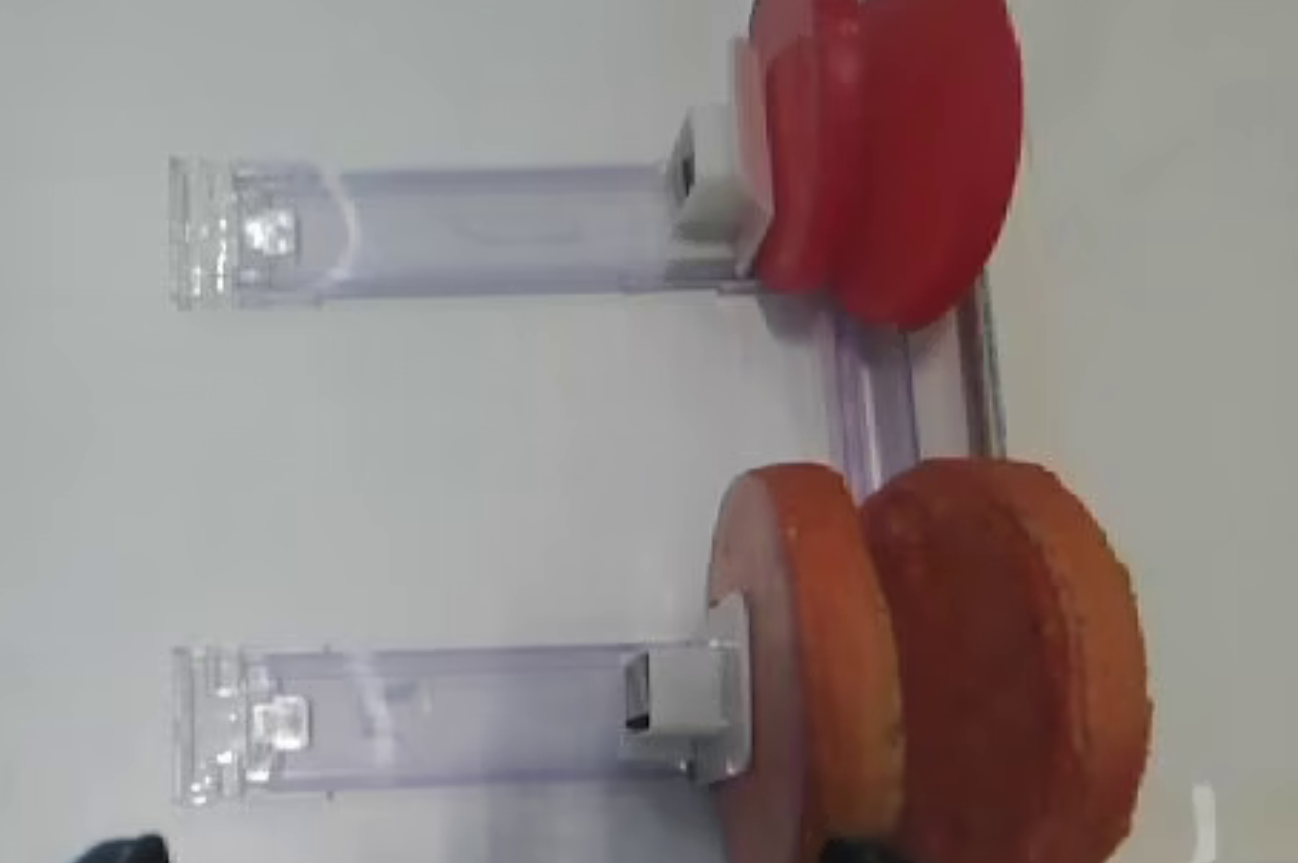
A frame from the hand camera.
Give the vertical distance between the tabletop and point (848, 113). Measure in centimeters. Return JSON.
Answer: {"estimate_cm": 6.9}
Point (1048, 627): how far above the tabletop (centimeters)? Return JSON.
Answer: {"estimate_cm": 9.4}
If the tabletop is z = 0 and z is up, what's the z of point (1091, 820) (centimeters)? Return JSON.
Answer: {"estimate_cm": 8.7}
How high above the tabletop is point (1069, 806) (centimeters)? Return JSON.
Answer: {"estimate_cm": 8.7}
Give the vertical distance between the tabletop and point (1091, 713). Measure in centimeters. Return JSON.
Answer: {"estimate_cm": 9.6}
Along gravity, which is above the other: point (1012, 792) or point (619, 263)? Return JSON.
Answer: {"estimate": "point (1012, 792)"}
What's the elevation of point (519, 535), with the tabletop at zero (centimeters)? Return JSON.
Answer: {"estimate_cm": 0.0}
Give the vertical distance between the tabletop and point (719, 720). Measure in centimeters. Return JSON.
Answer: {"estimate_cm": 4.4}
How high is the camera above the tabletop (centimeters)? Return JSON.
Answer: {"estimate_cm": 34.4}
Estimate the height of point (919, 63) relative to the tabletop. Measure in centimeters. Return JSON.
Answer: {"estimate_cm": 6.9}
